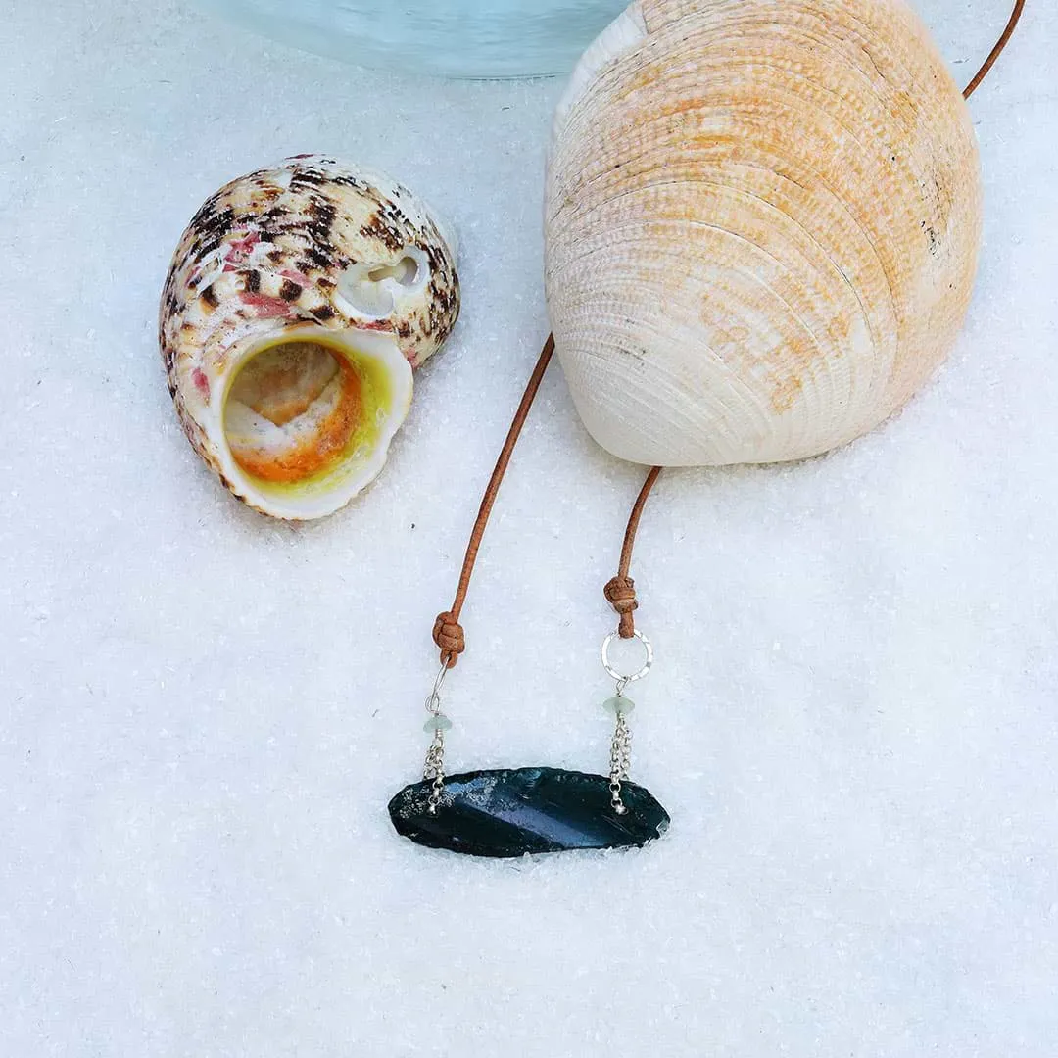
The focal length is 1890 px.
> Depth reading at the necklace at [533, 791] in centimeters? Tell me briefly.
About 27.6 cm from the camera.
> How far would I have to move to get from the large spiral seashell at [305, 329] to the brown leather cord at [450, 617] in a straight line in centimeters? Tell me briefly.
Best guess: 4.8 cm.
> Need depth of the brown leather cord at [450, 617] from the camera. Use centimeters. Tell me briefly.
28.3 cm.
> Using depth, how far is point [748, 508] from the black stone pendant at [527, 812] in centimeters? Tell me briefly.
About 5.8 cm.
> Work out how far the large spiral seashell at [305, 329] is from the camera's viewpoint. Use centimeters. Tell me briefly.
Estimated at 28.2 cm.
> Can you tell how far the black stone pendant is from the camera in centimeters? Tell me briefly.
The camera is 27.5 cm from the black stone pendant.
